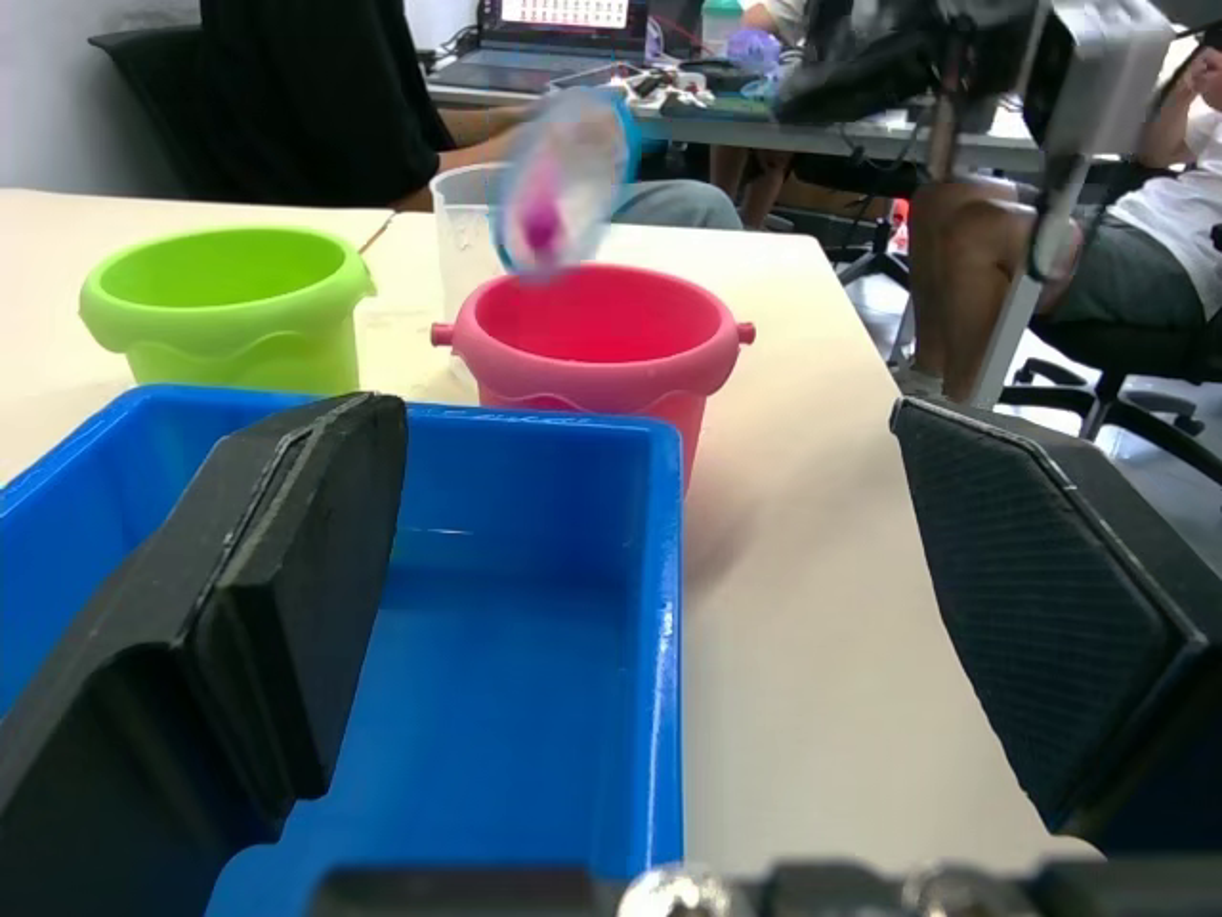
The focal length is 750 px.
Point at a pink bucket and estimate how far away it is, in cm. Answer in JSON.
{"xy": [604, 339], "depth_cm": 34.8}
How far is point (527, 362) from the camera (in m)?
0.272
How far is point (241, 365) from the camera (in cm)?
31.1
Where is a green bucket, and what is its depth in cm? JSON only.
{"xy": [273, 310], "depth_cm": 30.5}
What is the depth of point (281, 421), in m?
0.077
